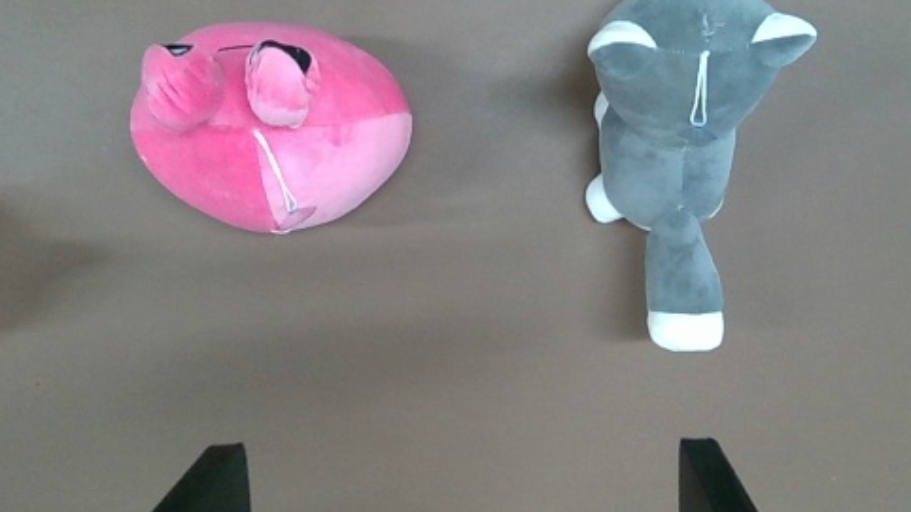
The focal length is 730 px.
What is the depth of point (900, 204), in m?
0.618
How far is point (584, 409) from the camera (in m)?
0.627
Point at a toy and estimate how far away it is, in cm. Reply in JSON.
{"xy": [271, 127], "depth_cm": 44.6}
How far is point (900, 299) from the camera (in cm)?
62.5
